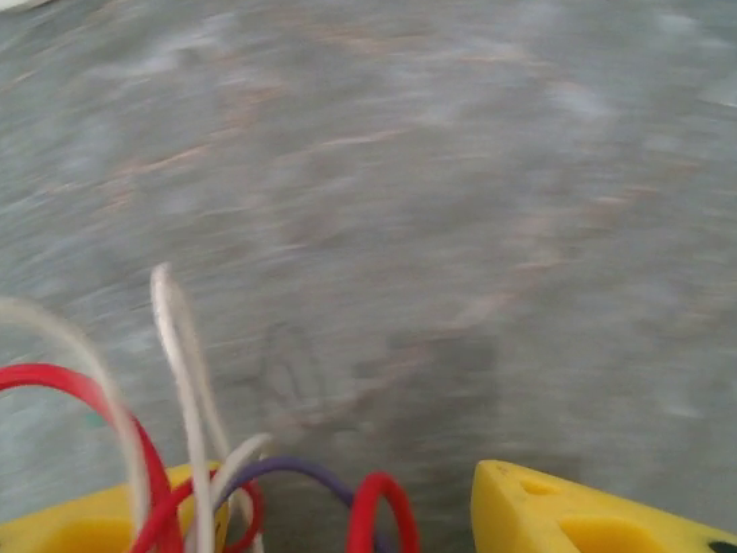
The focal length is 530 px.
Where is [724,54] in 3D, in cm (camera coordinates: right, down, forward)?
(7.3, -4.6, 11.1)

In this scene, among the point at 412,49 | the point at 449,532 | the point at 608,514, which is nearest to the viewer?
the point at 608,514

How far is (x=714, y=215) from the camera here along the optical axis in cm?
10.4

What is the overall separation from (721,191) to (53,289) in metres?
0.141

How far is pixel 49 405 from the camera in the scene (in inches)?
4.30

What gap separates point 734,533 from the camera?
9.3 centimetres

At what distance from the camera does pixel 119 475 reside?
0.344 feet

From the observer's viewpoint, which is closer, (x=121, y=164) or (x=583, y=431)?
(x=583, y=431)

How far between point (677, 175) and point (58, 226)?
0.437 feet

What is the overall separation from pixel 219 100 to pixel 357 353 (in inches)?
2.58

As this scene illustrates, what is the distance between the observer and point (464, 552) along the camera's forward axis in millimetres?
96

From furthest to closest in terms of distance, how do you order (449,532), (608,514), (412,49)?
(412,49)
(449,532)
(608,514)

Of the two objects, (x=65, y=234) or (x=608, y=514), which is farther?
(x=65, y=234)

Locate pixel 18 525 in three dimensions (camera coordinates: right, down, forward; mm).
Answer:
(-46, 33, 67)

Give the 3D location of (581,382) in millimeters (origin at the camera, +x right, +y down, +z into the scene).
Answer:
(40, 20, 100)

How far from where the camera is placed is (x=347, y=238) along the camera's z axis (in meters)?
0.110

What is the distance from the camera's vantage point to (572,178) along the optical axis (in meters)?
0.108

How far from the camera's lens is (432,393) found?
0.102m

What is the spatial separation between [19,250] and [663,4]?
152mm

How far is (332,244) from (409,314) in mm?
22

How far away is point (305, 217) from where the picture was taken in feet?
0.368
